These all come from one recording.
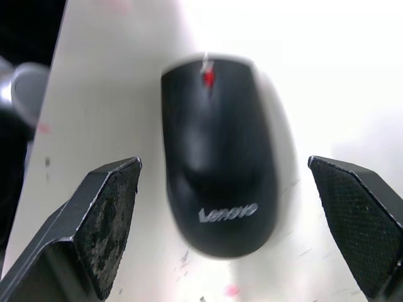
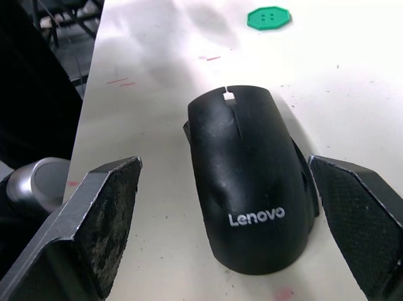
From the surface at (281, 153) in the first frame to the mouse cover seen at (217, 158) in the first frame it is two inches.
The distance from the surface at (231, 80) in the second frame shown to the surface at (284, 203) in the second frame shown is five inches.
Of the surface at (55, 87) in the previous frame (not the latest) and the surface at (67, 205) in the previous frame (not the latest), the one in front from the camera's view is the surface at (67, 205) in the previous frame (not the latest).
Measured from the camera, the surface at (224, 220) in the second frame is five inches away.
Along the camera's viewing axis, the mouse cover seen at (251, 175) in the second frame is five inches out.
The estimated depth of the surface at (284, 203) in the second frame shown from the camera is five inches.
